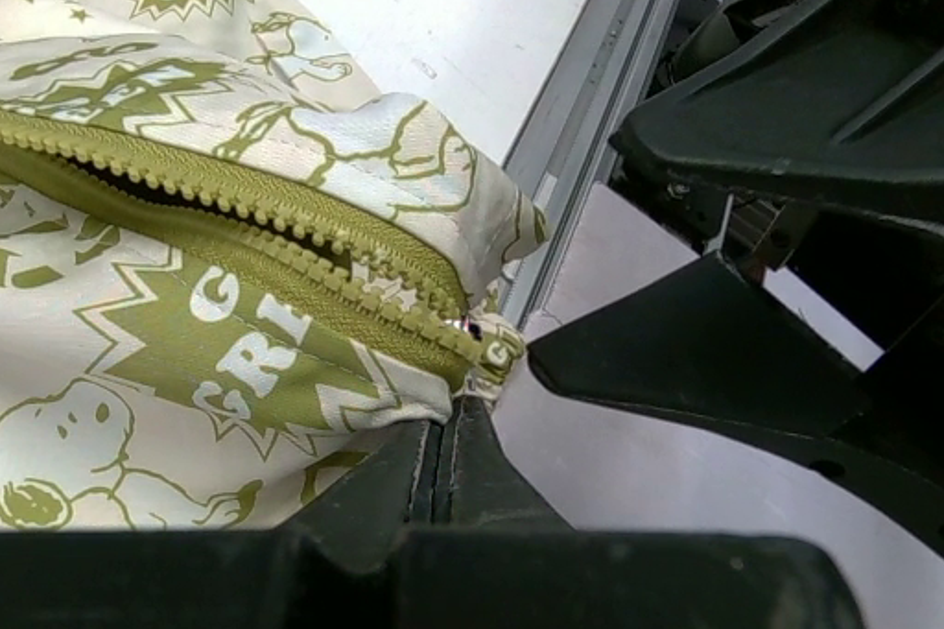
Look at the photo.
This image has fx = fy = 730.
Is the zipper near (251, 222) positioned to the left or right of the gripper in this frame? left
What's the forward offset of the zipper near (251, 222) from the fingertips along the tool axis, in millimetres? 14 mm
